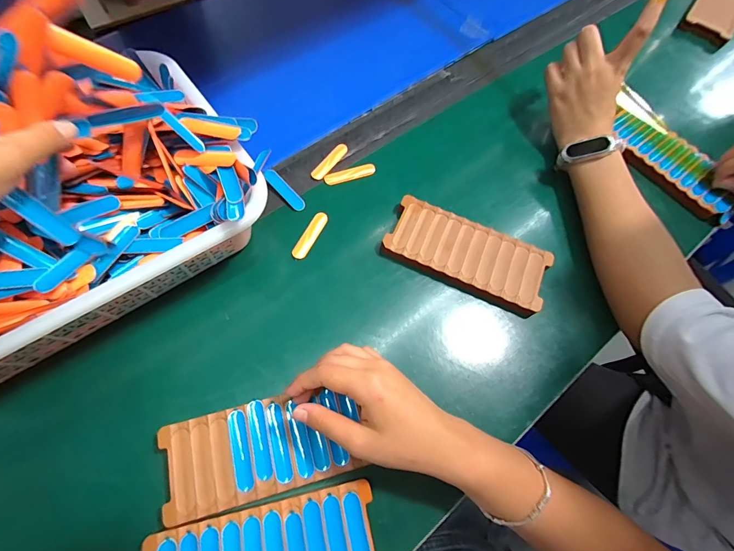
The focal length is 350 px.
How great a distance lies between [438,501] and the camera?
293 millimetres

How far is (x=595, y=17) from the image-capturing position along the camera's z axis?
0.545 meters

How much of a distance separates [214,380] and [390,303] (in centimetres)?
18.7

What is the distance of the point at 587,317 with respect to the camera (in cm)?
37.6

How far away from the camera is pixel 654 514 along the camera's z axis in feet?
1.622

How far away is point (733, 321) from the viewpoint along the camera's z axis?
0.305 m

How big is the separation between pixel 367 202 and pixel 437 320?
6.30 inches

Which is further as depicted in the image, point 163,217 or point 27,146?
point 163,217

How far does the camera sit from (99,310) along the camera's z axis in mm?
292

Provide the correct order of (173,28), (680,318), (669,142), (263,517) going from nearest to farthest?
(263,517) < (680,318) < (669,142) < (173,28)

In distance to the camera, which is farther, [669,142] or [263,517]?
[669,142]

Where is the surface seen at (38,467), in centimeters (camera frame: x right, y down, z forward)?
(-27.8, 16.3, 27.8)

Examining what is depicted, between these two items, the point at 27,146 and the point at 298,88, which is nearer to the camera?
the point at 27,146

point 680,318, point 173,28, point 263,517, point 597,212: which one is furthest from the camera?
point 173,28

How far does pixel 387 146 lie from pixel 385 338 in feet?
0.802

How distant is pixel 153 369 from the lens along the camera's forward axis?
0.319 m

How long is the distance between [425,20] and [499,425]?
59.2 centimetres

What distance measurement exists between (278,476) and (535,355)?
27.0 centimetres

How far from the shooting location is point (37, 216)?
0.244 meters

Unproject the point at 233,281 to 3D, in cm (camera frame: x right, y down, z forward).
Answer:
(-14.1, 0.6, 35.8)

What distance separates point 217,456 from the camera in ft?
0.924

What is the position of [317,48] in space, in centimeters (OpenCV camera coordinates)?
(-7.9, -35.4, 54.7)

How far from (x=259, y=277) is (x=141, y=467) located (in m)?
0.194
